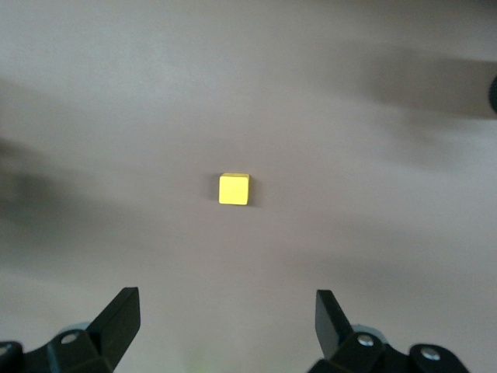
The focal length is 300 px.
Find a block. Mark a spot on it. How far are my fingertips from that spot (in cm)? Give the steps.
Where the fingertips would meet: at (230, 297), depth ≈ 16.4 cm
Block: at (234, 189), depth ≈ 53.0 cm
Ahead = object depth - fingertip depth = 53.0 - 16.4 = 36.6 cm
Right of the fingertips ≈ -1.8 cm
Down from the fingertips ≈ -5.6 cm
Total distance = √(ahead² + right² + down²) = √(36.6² + (-1.8)² + (-5.6)²) = 37.1 cm
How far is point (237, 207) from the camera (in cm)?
58.7
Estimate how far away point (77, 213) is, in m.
0.608
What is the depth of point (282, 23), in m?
0.521
